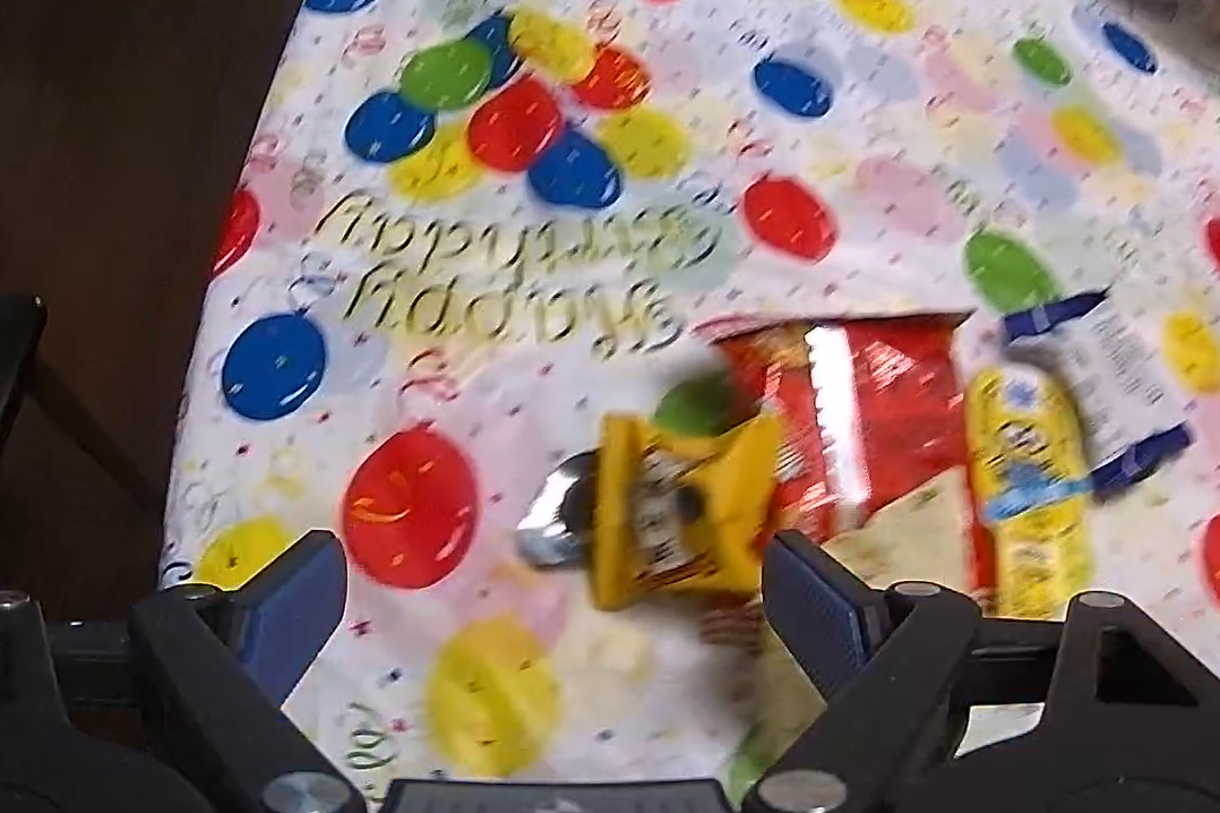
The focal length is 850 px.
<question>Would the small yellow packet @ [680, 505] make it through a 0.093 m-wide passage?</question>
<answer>yes</answer>
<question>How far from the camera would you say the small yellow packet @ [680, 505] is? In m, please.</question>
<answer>It's roughly 0.227 m from the lens.</answer>
